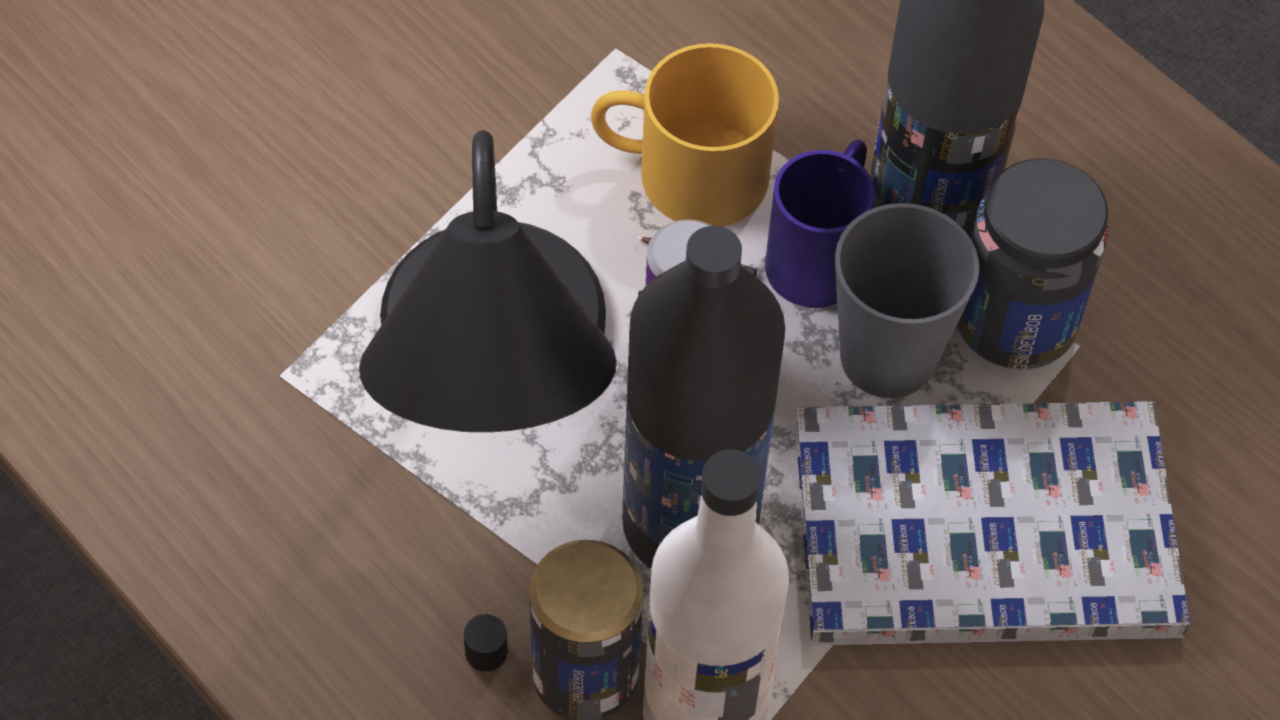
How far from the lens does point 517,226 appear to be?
1422mm

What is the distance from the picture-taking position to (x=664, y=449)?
146.4 centimetres

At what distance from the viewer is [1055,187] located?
159.6 cm

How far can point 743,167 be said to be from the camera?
66.40 inches

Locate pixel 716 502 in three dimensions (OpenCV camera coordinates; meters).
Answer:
(0.039, 0.073, 1.292)

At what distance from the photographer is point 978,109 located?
1.572 m

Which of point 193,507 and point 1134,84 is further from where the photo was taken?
point 1134,84

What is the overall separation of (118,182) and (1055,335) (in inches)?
25.57

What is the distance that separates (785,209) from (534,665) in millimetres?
343

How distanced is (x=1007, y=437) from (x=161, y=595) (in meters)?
0.549

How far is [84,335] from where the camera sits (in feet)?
5.520

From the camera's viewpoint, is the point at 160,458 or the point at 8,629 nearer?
the point at 160,458

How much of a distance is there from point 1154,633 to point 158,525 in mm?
633

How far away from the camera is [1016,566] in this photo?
5.198 ft

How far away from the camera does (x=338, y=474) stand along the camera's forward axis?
163.2 centimetres

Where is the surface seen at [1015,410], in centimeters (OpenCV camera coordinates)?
(24.5, 3.3, 164.4)

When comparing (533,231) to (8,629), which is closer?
(533,231)
